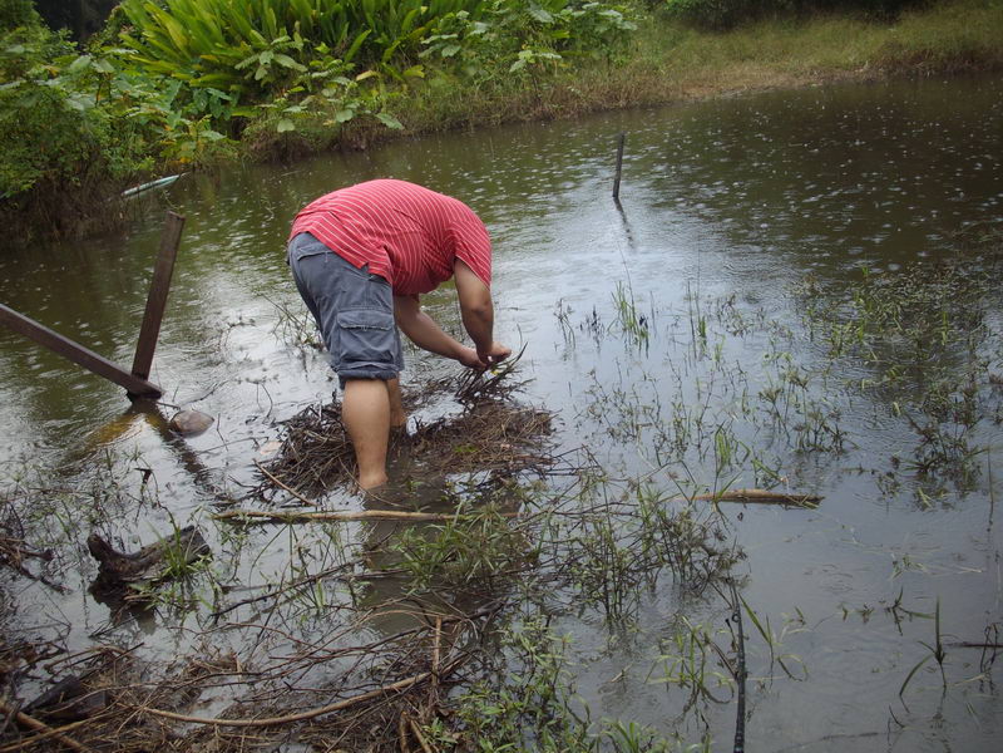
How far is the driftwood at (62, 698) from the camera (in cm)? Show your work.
Opposite edges: (23, 710), (111, 697)
Physical size ≈ 25.8 cm
Size in pixels = √((111 - 23)² + (710 - 697)²) = 89 px
Focal length ≈ 850 px
Depth = focal length · physical size / size in pixels = 850 · 25.8 / 89 = 246.4 cm
